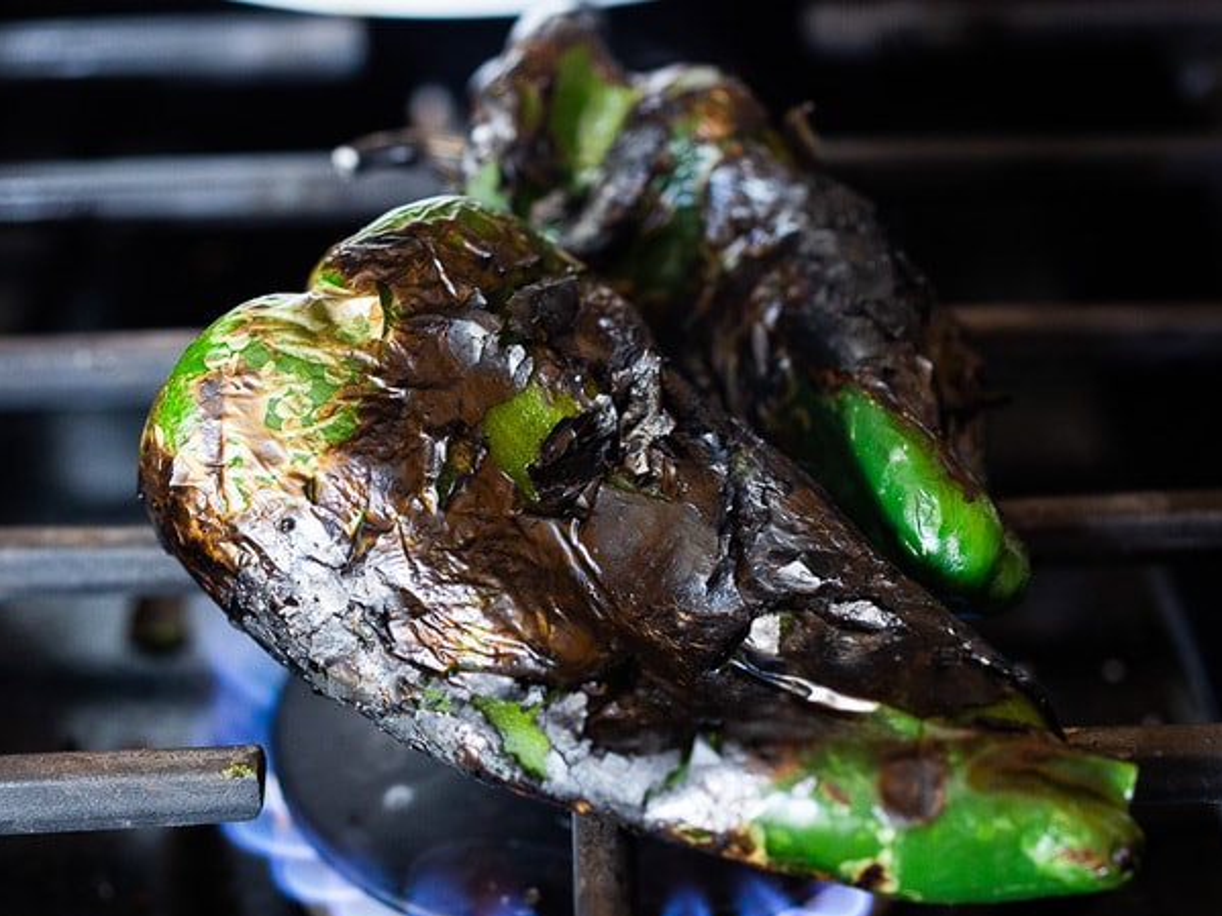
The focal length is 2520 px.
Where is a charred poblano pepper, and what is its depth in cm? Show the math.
Pixel: (598, 574)
Edge pixels: (198, 345), (1112, 884)
Size in pixels = √((1112 - 198)² + (884 - 345)²) = 1061 px
Real size ≈ 11.9 cm
Distance from the camera = focal length · real size / size in pixels = 2520 · 11.9 / 1061 = 28.3 cm
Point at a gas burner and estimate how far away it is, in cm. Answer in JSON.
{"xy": [498, 880], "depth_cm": 31.7}
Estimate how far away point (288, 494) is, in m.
0.281
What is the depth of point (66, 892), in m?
0.333
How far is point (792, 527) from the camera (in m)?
0.290
